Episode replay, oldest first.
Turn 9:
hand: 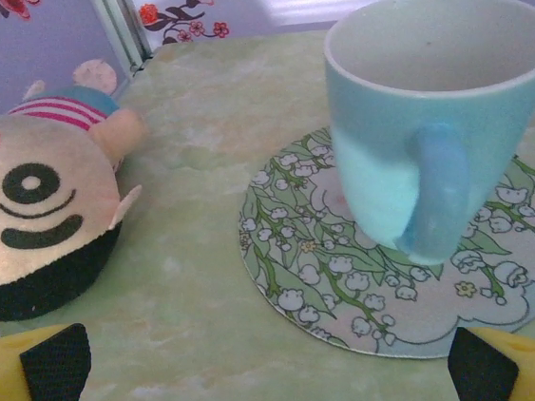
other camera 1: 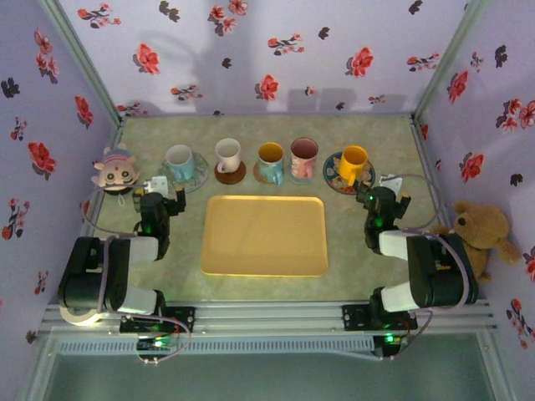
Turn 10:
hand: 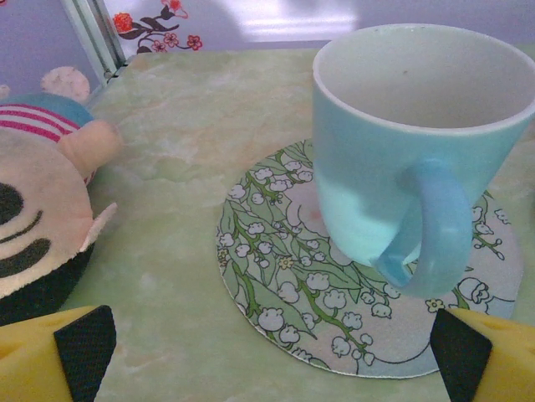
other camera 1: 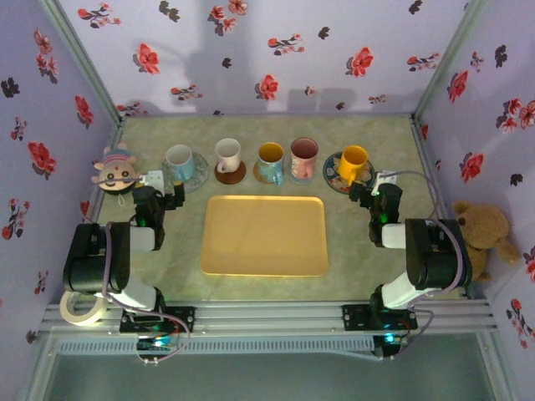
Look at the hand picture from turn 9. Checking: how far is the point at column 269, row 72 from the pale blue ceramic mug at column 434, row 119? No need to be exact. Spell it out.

two hundred sixty-six millimetres

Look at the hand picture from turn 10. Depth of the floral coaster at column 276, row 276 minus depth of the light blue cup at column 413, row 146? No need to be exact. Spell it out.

eighty-two millimetres

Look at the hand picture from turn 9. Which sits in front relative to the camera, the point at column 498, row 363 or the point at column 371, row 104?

the point at column 498, row 363

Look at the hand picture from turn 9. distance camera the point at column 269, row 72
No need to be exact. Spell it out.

three hundred sixty-three millimetres

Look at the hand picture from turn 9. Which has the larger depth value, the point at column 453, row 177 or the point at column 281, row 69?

the point at column 281, row 69

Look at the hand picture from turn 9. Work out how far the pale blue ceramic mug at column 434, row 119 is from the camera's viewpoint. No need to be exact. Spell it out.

one hundred twenty-two millimetres

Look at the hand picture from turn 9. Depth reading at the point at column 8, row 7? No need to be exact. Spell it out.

three hundred thirty-one millimetres

